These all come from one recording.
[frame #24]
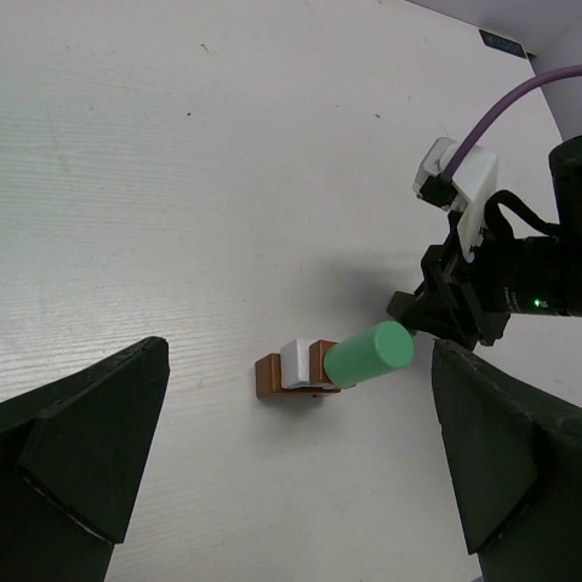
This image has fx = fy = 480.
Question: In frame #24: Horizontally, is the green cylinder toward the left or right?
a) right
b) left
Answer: a) right

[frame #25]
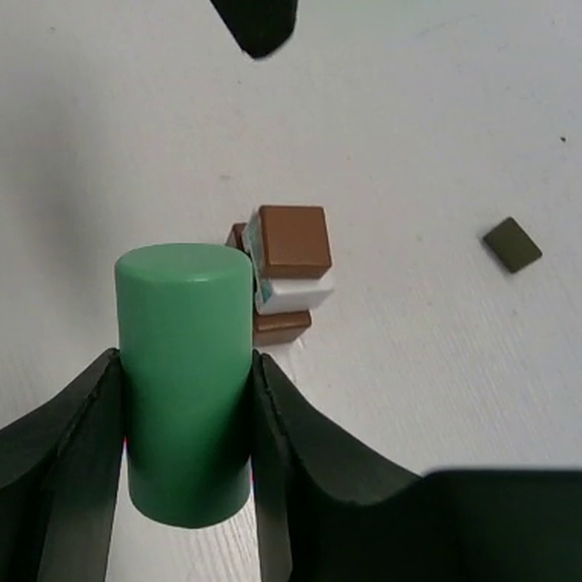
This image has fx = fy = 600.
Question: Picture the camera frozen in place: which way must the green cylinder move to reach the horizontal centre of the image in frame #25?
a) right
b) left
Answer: a) right

